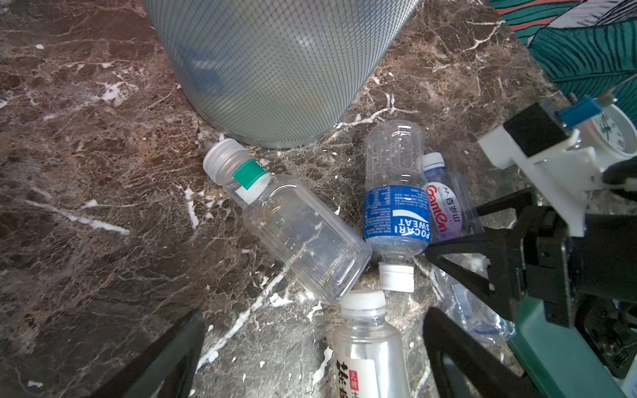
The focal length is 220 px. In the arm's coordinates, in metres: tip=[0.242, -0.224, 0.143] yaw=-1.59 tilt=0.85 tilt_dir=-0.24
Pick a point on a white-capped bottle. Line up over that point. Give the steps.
White-capped bottle: pixel (368, 342)
Where the gripper would land: (276, 300)
Offset right in the image ≈ 0.067 m
Offset up in the image ≈ -0.026 m
Image right, in the arm's axes = (cos(yaw), sin(yaw)) = (cos(-1.59), sin(-1.59)) = (-0.019, -1.000)
Image up, in the arm's axes = (-sin(yaw), cos(yaw)) = (1.000, -0.019)
Move = offset right · image right + offset up · image up = 0.067 · (-0.019, -1.000) + (-0.026) · (1.000, -0.019) = (-0.027, -0.067) m
New position = tip + move = (0.242, -0.224) + (-0.027, -0.067) = (0.215, -0.291) m
Distance to move = √((-0.027)² + (-0.067)²) = 0.072 m
Lined up to begin with (within 0.02 m)? 0.072 ≥ 0.02, so no
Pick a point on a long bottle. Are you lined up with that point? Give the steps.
Long bottle: pixel (302, 231)
Where the gripper would land: (276, 300)
Offset right in the image ≈ 0.012 m
Offset up in the image ≈ 0.050 m
Image right, in the arm's axes = (cos(yaw), sin(yaw)) = (cos(-1.59), sin(-1.59)) = (-0.019, -1.000)
Image up, in the arm's axes = (-sin(yaw), cos(yaw)) = (1.000, -0.019)
Move = offset right · image right + offset up · image up = 0.012 · (-0.019, -1.000) + 0.050 · (1.000, -0.019) = (0.050, -0.013) m
New position = tip + move = (0.242, -0.224) + (0.050, -0.013) = (0.292, -0.237) m
Distance to move = √(0.050² + (-0.013)²) = 0.052 m
Lined up (within 0.02 m)? 0.052 ≥ 0.02, so no
